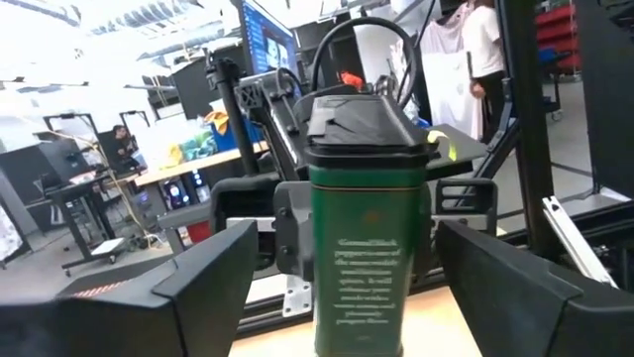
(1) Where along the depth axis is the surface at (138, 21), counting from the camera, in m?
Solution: Roughly 4.231 m.
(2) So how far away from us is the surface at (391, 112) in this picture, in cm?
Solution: Roughly 10.5 cm.
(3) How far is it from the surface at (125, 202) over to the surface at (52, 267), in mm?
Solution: Roughly 1104 mm.
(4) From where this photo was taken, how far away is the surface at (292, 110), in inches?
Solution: Roughly 16.8 in.
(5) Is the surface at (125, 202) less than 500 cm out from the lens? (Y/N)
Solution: Y.
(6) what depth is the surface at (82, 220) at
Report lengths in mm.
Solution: Roughly 3821 mm.
